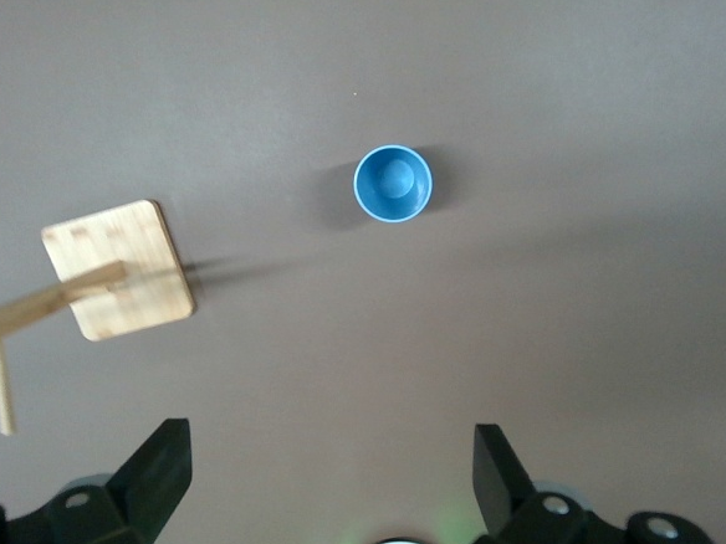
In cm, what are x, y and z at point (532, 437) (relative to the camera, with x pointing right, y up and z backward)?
(23.5, -23.0, -66.7)

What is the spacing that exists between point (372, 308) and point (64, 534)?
0.540 meters

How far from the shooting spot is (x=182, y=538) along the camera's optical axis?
0.736 metres

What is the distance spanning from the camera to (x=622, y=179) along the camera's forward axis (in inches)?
22.80

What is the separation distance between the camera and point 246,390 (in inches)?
26.35

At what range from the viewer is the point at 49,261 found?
0.634 m

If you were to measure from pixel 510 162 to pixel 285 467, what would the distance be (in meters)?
0.521

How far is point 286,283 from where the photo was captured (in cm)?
62.9

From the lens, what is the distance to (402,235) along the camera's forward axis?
607mm

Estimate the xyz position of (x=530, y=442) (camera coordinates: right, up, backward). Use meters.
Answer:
(0.233, -0.238, -0.669)

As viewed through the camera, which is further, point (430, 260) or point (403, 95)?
point (430, 260)

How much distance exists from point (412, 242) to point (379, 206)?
0.082m

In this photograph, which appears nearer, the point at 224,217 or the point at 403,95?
the point at 403,95

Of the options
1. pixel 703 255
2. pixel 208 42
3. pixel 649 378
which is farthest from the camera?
pixel 649 378

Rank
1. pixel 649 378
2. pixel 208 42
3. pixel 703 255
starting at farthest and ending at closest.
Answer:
1. pixel 649 378
2. pixel 703 255
3. pixel 208 42

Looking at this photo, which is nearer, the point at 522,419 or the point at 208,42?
the point at 208,42

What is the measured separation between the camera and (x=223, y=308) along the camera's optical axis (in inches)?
25.23

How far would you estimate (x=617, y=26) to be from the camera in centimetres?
53.8

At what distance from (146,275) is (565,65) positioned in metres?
0.575

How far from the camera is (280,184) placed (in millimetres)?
598

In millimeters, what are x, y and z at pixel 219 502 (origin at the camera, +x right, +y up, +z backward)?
(-214, -344, -717)

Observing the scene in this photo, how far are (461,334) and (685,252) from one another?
296 millimetres

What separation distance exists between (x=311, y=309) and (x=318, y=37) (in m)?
0.332
